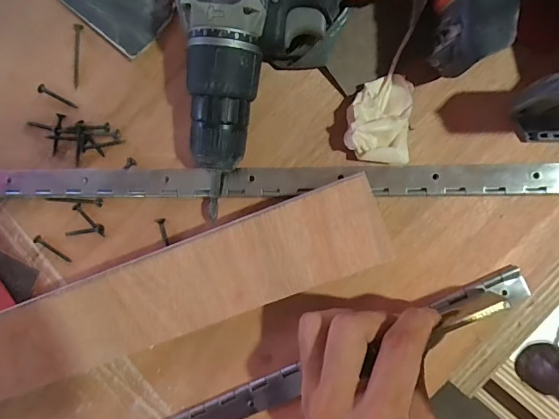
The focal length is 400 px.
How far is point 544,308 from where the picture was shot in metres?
0.279

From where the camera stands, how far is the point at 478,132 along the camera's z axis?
0.934ft

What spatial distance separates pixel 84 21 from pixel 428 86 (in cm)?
26.5

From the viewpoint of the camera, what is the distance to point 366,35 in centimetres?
28.4

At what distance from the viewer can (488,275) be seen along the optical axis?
11.06 inches

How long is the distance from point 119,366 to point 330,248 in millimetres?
185

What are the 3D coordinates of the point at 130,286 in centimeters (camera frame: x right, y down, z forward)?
(-10.5, 5.4, 27.6)

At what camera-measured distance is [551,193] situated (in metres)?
0.276

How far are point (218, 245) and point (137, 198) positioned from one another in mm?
81

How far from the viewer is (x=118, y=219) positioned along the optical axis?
0.305 metres

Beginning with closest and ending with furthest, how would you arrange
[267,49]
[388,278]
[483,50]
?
[483,50]
[267,49]
[388,278]

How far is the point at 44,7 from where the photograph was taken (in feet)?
0.994

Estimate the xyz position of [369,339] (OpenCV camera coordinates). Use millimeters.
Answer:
(53, 77, 238)

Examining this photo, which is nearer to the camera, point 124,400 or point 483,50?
point 483,50

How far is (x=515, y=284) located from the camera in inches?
10.96

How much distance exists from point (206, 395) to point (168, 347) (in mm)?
46

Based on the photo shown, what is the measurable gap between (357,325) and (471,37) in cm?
17.6

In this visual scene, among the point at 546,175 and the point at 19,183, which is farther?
the point at 19,183

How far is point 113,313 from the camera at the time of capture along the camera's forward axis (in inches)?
11.01

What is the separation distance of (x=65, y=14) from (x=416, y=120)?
27.9 cm

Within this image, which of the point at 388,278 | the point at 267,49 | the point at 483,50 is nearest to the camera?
the point at 483,50

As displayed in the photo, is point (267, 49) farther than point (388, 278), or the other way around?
point (388, 278)

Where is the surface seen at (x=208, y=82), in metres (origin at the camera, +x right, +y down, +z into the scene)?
(-0.045, -0.080, 0.250)
